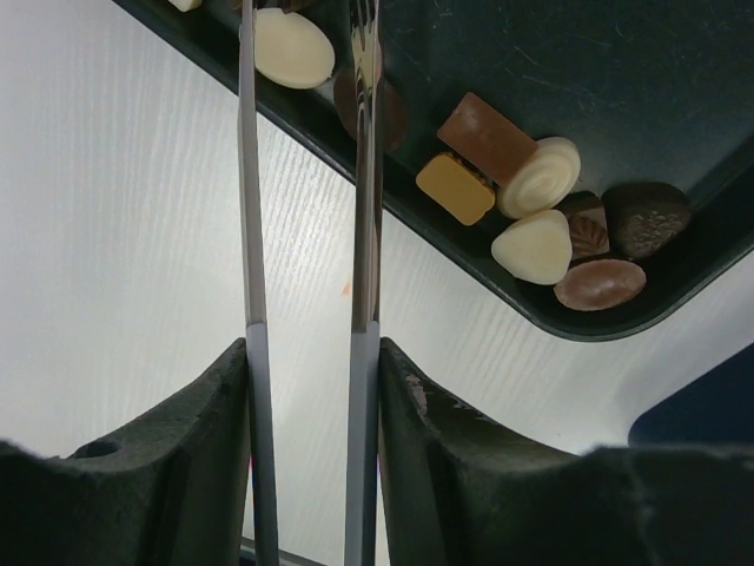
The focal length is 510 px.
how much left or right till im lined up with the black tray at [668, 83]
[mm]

right 138

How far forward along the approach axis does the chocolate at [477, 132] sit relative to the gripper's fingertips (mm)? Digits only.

93

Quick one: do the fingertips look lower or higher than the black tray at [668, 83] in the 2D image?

lower

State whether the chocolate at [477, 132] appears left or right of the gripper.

right

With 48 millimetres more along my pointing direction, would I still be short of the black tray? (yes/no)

yes

